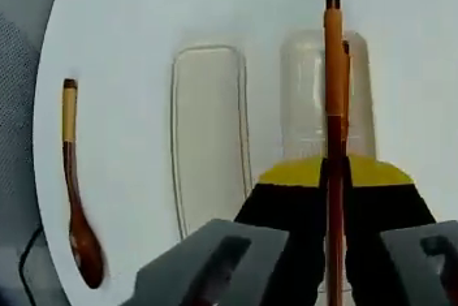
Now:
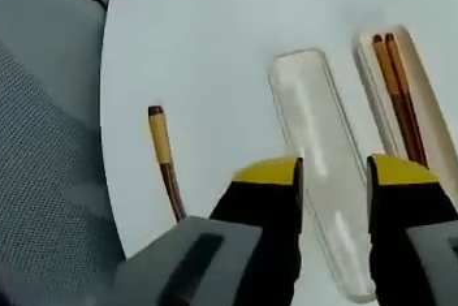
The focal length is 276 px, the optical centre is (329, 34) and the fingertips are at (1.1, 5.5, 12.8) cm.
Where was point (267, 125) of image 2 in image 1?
[158, 124]
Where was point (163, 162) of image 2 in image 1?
[66, 140]
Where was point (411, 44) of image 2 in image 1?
[366, 62]
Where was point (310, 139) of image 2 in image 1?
[198, 146]
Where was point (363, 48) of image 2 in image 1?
[301, 55]
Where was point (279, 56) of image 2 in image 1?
[189, 49]
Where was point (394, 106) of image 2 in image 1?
[330, 130]
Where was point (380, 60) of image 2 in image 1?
[329, 73]
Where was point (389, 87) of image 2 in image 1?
[329, 108]
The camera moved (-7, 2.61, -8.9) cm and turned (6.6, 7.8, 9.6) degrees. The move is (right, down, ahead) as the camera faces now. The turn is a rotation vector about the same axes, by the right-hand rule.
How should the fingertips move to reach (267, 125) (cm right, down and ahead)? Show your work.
Same point in image 1: (158, 124)
Lens distortion: too large to triangulate
Depth by eye ≈ 22.0 cm
Right of the camera ≈ -5.2 cm
Down from the camera ≈ 7.7 cm
From the fingertips = (right, down, depth) - fingertips = (-5.2, 7.7, 22.0) - (1.1, 5.5, 12.8) = (-6.3, 2.2, 9.2) cm
Between the fingers? no
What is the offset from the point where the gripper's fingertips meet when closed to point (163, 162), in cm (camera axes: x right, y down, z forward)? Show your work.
Same point in image 1: (66, 140)
Lens distortion: too large to triangulate
Depth by eye ≈ 18.3 cm
Right of the camera ≈ -14.0 cm
Down from the camera ≈ 10.7 cm
From the fingertips = (right, down, depth) - fingertips = (-14.0, 10.7, 18.3) - (1.1, 5.5, 12.8) = (-15.1, 5.2, 5.5) cm
Between the fingers? no
